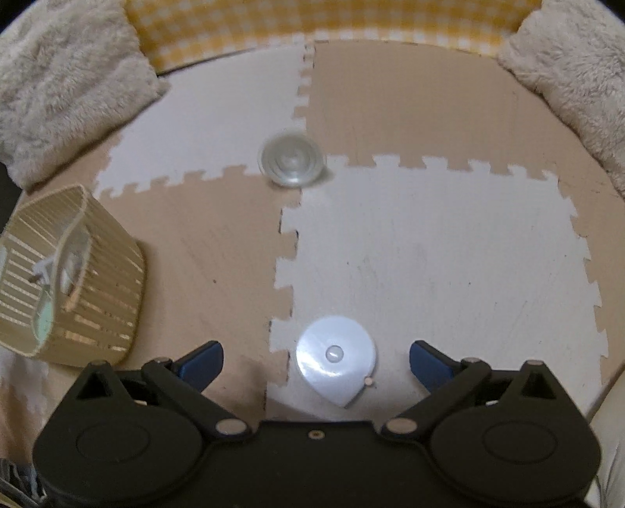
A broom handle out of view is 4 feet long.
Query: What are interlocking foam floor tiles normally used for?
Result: They are normally used to cover a floor with a soft, cushioned surface.
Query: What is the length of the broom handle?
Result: 4 feet
Query: Find the distance between the basket @ (77, 274) and the camera. Use inches. Roughly is fine.
Result: Looking through the camera, the basket @ (77, 274) is about 6 in away.
Query: Tell me if the white teardrop-shaped disc @ (336, 362) is farther away than pixel (391, 53). (Y/N)
Result: N
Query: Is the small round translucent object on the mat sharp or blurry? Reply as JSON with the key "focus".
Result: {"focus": "blurry"}
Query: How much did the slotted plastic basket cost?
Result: The photo can't show what the basket cost.
